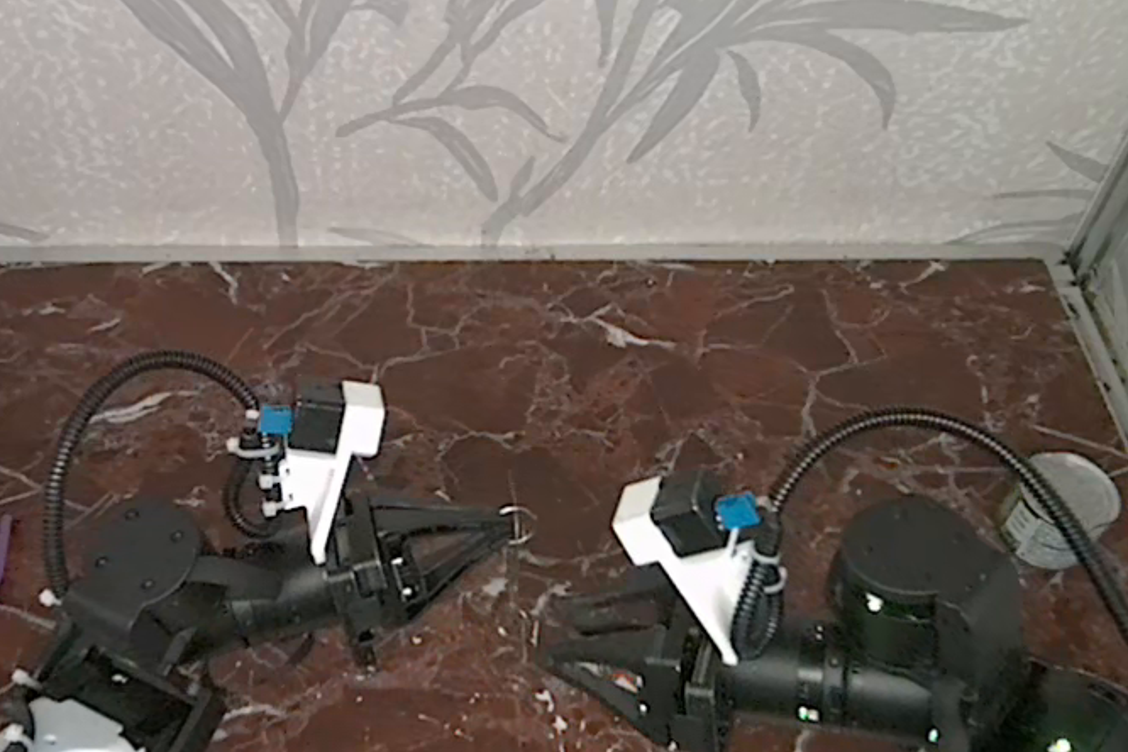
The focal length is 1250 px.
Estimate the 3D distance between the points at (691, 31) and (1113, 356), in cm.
53.8
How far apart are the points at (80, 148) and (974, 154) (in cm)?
85.9
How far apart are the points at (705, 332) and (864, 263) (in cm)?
19.5
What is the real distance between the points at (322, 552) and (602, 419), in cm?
50.9
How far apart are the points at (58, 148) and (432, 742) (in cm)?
65.4
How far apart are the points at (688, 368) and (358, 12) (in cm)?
43.8
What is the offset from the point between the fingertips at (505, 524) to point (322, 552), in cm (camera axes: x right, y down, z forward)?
-9.8, 1.0, -4.0
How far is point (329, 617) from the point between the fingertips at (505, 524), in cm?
10.9
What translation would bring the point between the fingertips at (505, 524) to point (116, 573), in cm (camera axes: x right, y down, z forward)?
-19.2, 1.1, -9.6
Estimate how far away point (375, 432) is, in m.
0.639
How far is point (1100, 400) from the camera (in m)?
1.140
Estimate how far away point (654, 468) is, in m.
1.081
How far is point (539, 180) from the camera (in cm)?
121.9
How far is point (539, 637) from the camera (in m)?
0.980
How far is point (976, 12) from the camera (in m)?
1.076
